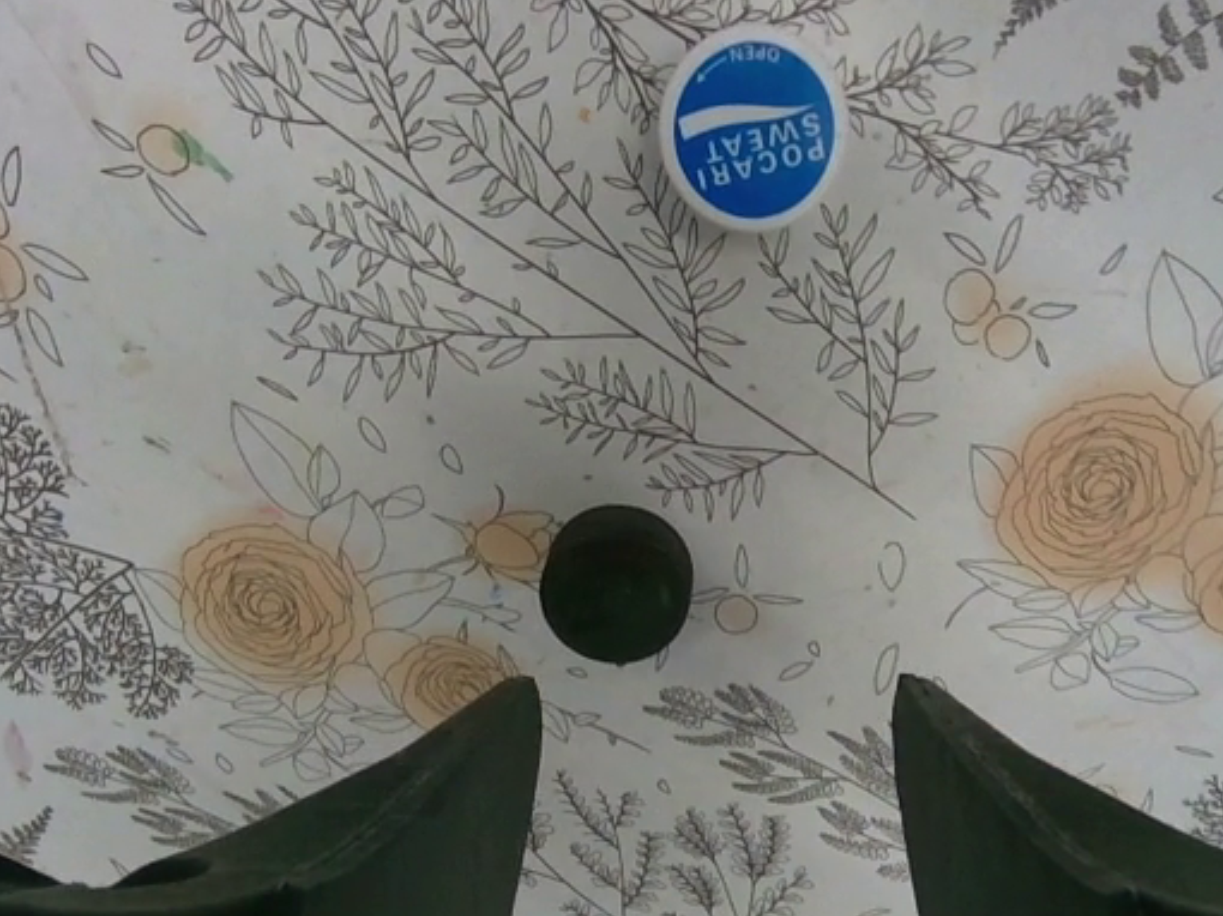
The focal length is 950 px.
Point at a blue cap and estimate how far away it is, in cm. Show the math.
Pixel: (754, 111)
Opposite edges: (660, 128), (845, 128)
Apparent span = 845 - 660 = 185 px
Real span: about 2.8 cm
Distance = focal length * real span / apparent span = 950 * 2.8 / 185 = 14.4 cm
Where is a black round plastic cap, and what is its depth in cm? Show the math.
Pixel: (615, 591)
Opposite edges: (616, 507), (616, 663)
Apparent span = 663 - 507 = 156 px
Real span: about 3.1 cm
Distance = focal length * real span / apparent span = 950 * 3.1 / 156 = 18.9 cm
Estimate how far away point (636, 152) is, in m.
0.16
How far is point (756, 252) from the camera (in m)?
0.16
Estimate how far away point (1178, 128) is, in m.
0.15
